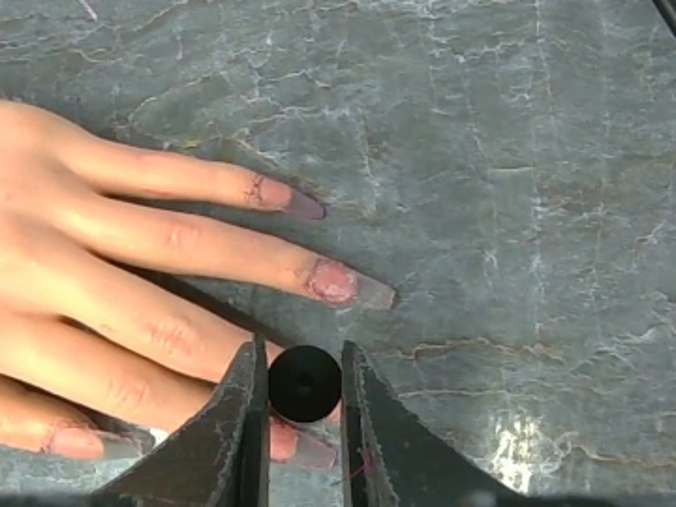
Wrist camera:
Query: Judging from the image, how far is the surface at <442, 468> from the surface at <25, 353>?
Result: Straight line: 134 mm.
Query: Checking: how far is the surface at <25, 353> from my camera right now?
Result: 184 mm from the camera.
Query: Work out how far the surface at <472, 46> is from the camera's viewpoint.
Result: Depth: 212 mm.
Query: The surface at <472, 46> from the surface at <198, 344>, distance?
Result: Approximately 114 mm.
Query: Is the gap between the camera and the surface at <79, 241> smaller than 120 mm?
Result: no
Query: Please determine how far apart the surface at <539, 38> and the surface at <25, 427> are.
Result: About 178 mm, straight-line.
